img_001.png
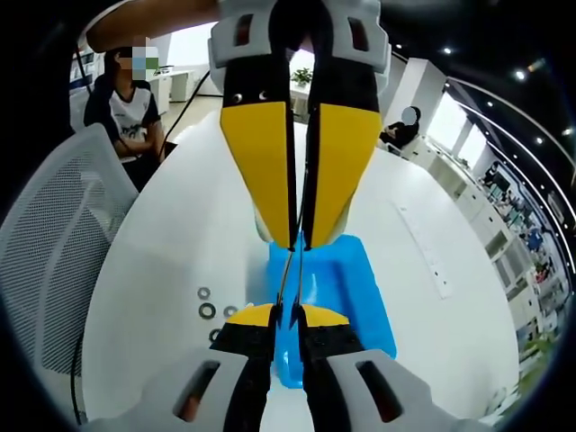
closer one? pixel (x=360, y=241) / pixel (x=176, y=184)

pixel (x=360, y=241)

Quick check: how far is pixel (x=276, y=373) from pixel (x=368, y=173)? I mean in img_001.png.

approximately 56.2 cm

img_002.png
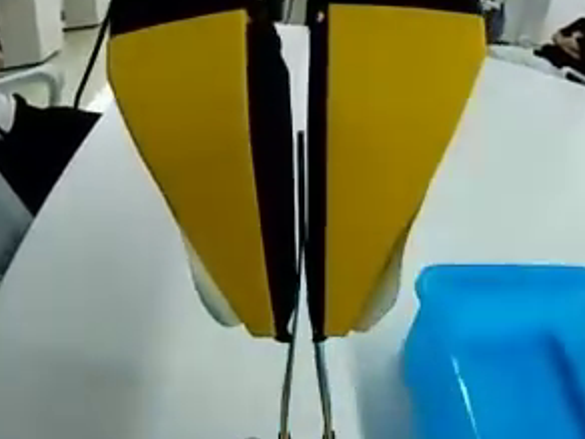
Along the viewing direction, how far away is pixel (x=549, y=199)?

approximately 34.3 cm

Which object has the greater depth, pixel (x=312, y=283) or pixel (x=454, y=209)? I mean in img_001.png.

pixel (x=454, y=209)

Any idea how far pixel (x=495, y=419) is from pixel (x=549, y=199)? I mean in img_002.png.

approximately 25.1 cm

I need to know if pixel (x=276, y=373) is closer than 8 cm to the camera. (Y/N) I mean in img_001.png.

N

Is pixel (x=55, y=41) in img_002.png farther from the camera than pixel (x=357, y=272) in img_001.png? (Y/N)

Y

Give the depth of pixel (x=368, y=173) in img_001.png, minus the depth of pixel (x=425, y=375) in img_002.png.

37.6 cm

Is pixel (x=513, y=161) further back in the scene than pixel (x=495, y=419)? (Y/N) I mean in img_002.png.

Y

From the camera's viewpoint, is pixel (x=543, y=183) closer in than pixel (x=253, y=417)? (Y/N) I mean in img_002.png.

N

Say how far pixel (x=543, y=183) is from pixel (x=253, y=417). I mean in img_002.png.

approximately 35.1 cm

